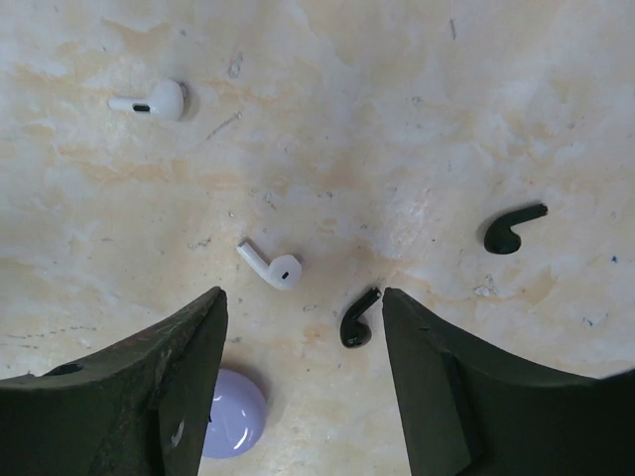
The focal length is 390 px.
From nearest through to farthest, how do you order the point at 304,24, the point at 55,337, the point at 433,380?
the point at 433,380
the point at 304,24
the point at 55,337

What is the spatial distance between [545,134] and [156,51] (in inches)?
6.75

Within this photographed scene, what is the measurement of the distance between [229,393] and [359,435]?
80 millimetres

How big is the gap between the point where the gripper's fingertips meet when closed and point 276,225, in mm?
47

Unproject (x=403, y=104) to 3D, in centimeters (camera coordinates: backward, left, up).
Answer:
(-16.7, -3.7, 5.9)

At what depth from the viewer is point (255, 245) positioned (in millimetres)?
187

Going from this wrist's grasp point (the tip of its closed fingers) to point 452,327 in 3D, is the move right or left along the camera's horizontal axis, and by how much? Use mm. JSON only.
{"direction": "right", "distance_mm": 39}

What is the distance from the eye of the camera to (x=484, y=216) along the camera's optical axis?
180 mm

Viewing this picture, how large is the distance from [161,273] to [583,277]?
0.681 ft

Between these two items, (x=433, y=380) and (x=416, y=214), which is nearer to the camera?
(x=433, y=380)

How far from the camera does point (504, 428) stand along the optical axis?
0.059 m

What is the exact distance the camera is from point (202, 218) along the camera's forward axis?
183mm

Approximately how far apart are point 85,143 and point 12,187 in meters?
0.044

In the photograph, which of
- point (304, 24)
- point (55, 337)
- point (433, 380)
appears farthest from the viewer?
point (55, 337)

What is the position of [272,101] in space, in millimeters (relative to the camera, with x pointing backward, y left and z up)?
(-168, 19, 60)

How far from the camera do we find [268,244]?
18.6 centimetres

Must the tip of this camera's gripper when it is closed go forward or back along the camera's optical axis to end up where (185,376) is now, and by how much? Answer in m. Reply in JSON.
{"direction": "back", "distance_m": 0.052}

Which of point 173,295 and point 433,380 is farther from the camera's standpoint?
point 173,295

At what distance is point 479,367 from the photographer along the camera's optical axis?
74mm

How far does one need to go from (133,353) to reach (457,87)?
157 mm

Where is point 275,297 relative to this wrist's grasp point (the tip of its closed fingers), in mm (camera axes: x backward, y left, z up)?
(-46, 17, -8)

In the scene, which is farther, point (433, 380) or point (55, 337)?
point (55, 337)

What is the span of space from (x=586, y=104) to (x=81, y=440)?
20.5 centimetres

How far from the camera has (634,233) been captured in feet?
0.595

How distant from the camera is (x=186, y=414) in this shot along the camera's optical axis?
0.099m

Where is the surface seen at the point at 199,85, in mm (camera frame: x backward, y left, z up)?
(-166, 50, 67)

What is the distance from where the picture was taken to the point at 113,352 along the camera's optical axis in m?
0.085
